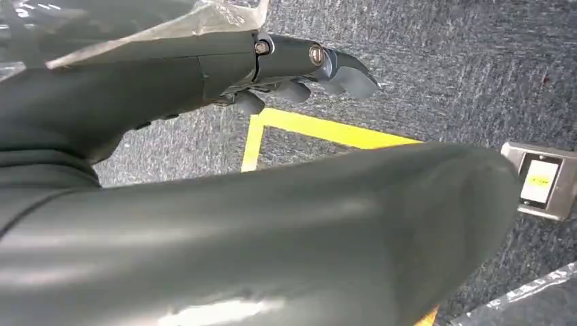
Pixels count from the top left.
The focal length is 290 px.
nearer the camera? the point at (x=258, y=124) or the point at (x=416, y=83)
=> point at (x=416, y=83)
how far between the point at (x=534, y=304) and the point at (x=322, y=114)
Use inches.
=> 22.5
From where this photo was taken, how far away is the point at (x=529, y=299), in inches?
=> 21.8
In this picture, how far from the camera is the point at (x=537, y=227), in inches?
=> 21.0
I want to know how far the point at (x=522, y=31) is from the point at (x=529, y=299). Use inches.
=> 19.6
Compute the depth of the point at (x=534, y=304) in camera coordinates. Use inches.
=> 21.7
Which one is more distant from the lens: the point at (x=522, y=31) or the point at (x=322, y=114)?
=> point at (x=322, y=114)
